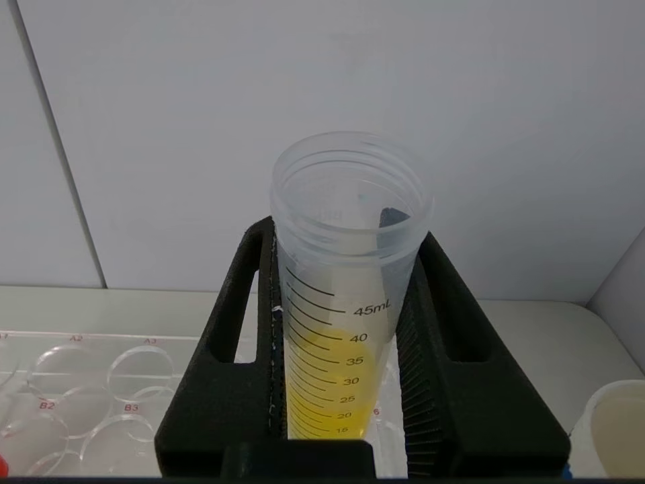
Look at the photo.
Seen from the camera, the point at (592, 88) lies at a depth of 25.4 centimeters.
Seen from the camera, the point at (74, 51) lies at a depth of 21.9 centimeters.
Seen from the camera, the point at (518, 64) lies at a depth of 24.2 centimeters.
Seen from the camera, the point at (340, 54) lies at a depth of 23.1 centimeters.
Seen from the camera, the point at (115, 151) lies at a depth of 25.7 centimeters.
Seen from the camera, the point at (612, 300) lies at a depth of 35.5 centimeters.
